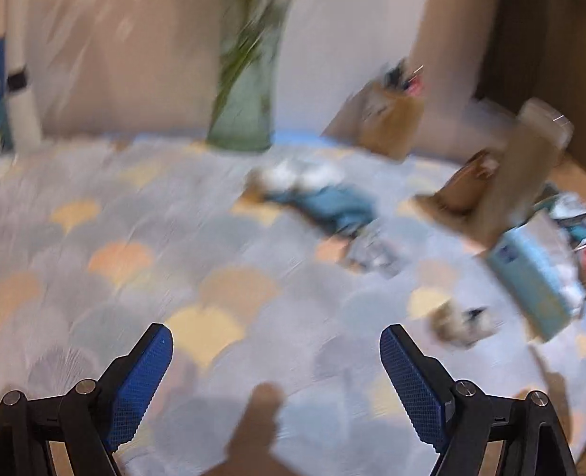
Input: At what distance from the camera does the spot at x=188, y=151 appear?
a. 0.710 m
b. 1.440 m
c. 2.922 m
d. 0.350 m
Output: d
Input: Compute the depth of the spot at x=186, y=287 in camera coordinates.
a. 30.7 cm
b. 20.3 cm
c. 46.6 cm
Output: b
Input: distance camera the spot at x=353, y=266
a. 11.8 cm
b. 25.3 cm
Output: b
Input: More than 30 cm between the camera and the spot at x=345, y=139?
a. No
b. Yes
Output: b
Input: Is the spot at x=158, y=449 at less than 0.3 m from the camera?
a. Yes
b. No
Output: a
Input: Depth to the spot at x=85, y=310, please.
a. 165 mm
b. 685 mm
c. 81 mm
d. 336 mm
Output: a
